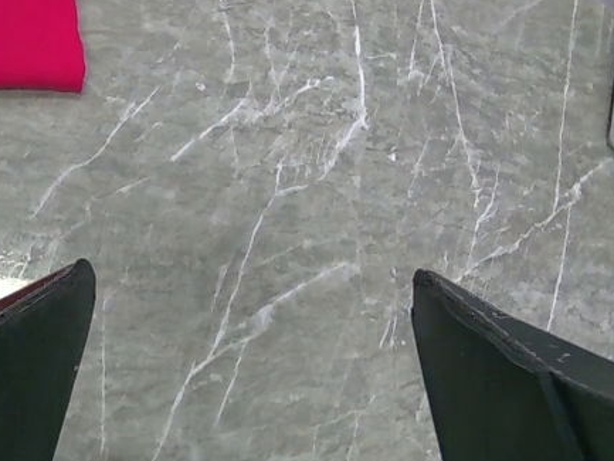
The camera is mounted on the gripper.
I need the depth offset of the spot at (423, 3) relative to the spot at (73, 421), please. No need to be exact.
23 cm.
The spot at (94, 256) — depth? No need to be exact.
35 cm.
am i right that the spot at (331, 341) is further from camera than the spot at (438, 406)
Yes.
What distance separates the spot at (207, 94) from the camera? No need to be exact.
42 cm.
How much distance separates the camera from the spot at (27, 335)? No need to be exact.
11 cm.
